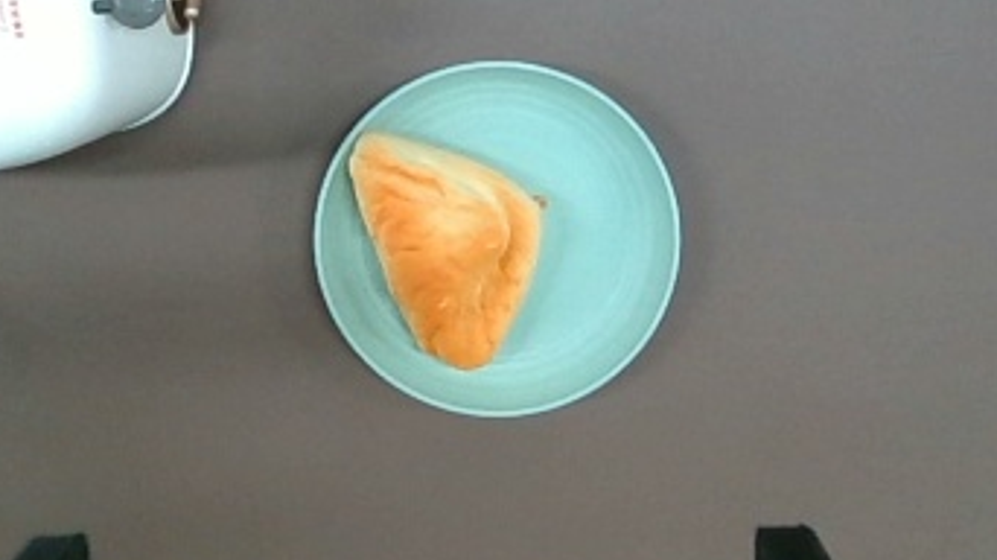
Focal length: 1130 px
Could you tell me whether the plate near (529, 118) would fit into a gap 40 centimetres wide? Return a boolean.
True

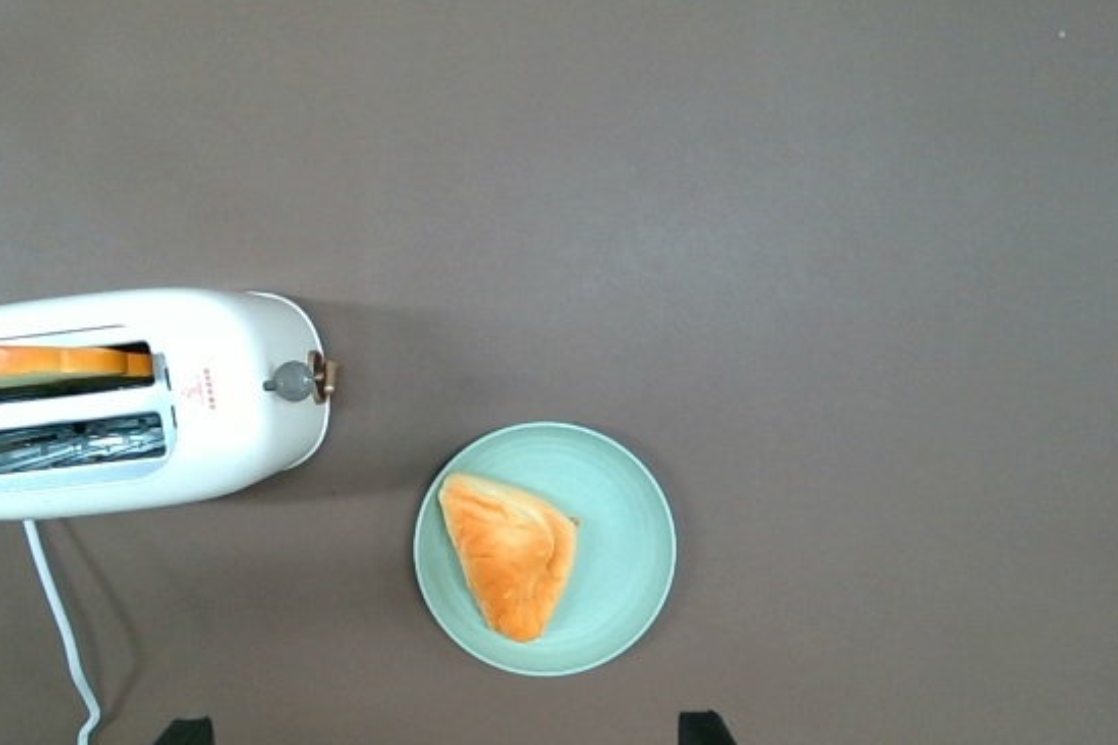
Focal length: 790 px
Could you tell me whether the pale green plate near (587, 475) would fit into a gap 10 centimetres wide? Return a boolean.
False

